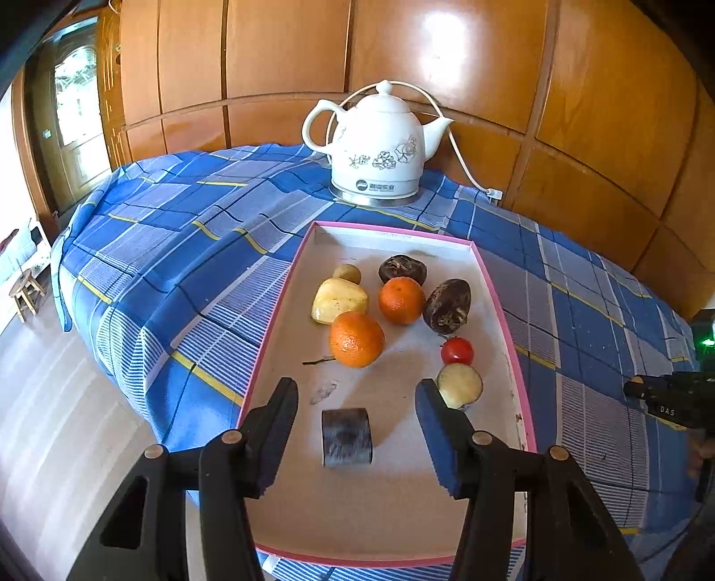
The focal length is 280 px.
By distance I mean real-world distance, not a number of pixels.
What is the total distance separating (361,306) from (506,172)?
46.0 centimetres

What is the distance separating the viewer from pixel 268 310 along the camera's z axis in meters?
0.239

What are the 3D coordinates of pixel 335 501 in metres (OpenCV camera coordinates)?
(-0.012, 0.115, 0.138)

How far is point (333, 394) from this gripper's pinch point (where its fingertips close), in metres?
0.065

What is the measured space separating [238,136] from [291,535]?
85.4 cm

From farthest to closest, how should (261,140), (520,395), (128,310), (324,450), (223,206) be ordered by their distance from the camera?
(261,140) → (223,206) → (128,310) → (520,395) → (324,450)

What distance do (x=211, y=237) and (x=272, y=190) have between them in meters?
0.142

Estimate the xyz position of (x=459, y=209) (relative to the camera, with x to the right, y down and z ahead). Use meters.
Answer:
(0.175, -0.173, 0.417)

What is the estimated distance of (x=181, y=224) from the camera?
13.72 inches

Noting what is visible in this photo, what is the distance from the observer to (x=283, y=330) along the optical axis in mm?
212

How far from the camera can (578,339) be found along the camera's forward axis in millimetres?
250

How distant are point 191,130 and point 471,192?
2.834ft

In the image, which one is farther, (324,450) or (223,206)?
(223,206)

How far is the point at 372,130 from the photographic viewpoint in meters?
0.320

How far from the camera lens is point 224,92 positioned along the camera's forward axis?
51.2 centimetres

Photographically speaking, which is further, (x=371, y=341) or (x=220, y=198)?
(x=220, y=198)

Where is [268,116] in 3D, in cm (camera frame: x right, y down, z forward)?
(-22.3, -49.9, 54.5)

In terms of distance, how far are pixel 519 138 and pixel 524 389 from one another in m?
0.485

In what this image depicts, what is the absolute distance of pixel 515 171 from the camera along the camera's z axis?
0.428 meters

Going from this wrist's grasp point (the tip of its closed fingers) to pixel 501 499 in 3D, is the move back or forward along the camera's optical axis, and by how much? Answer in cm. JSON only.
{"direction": "back", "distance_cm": 8.2}

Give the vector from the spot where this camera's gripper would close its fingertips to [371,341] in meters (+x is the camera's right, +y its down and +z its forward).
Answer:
(0.011, -0.015, 0.055)

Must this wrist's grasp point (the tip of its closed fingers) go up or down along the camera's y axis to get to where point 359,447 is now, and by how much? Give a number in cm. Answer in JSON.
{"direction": "down", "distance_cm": 3.7}

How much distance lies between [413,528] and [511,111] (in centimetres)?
61.0

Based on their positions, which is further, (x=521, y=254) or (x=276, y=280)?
(x=521, y=254)

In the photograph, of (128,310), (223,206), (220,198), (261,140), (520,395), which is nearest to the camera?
(520,395)

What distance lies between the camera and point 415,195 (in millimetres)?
420

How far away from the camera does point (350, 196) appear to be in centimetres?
39.7
